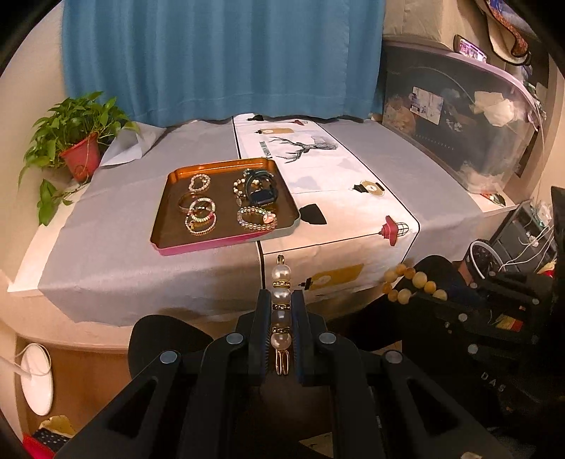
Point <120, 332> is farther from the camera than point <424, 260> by 9 centimetres.
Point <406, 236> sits 38 centimetres from the camera.
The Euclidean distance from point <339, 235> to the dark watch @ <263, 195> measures 15 centimetres.
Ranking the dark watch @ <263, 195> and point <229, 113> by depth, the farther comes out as point <229, 113>.
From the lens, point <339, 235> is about 35 centimetres away.
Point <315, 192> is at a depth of 43 centimetres.
